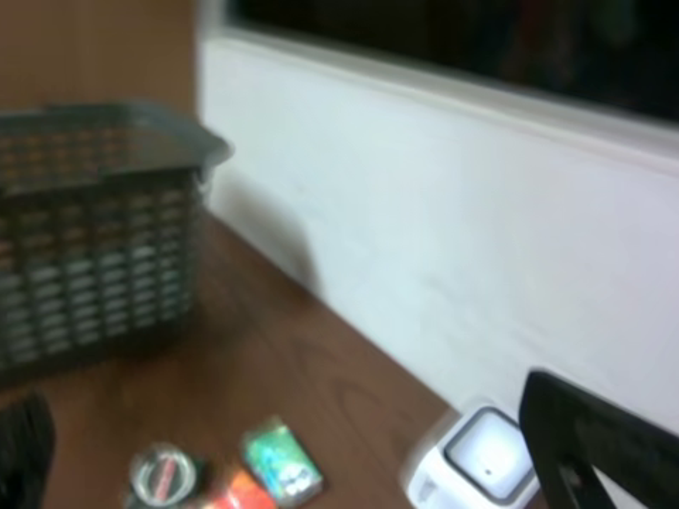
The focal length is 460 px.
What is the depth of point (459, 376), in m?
0.580
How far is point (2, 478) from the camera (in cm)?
8.0
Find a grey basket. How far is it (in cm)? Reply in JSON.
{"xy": [16, 276], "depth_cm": 46.4}
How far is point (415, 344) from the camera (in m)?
0.627
